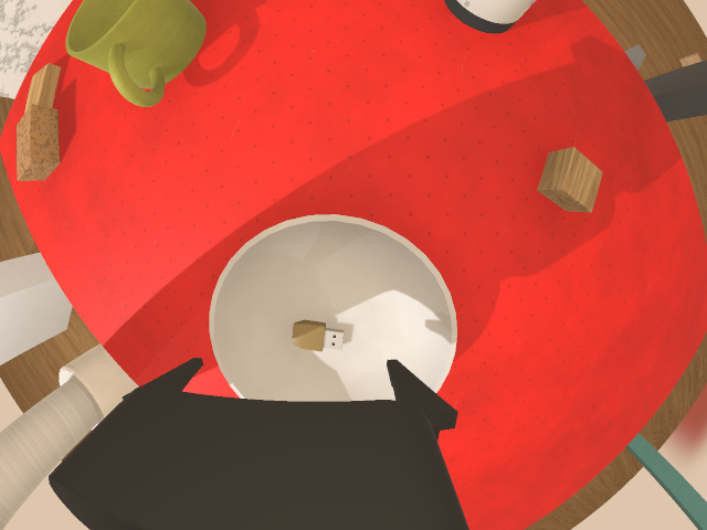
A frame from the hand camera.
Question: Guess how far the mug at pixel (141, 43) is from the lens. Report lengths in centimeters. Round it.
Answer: 10 centimeters

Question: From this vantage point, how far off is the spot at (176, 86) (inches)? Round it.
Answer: 6 inches

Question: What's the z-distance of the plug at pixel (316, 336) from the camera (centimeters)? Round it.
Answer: 17 centimeters

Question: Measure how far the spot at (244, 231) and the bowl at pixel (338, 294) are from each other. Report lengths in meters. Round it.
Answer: 0.07 meters

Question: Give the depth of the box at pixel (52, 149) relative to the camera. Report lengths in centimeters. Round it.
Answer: 15 centimeters

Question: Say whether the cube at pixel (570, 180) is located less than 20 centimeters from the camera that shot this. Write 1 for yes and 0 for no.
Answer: 1

